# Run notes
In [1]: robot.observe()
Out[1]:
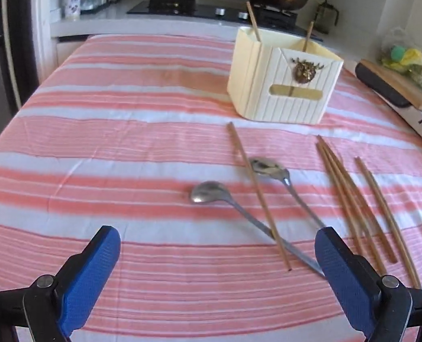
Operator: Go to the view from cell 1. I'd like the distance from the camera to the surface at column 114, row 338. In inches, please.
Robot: 5.6 in.
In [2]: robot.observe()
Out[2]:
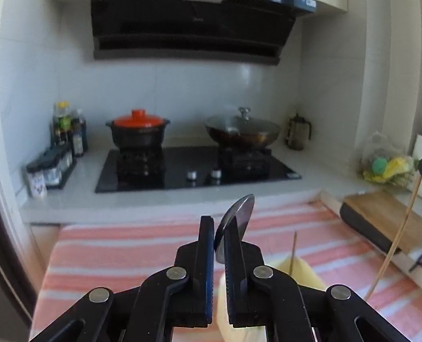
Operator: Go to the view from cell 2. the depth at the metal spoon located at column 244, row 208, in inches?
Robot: 5.2 in.
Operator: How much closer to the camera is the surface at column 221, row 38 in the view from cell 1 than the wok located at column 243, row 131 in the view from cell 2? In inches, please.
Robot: 7.8 in.
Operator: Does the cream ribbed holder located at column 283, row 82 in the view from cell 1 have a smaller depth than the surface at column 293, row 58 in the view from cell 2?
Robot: Yes.
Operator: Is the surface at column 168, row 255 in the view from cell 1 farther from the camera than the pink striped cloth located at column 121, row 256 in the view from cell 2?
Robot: No.
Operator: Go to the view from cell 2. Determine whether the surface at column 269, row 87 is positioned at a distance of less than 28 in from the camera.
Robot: No.
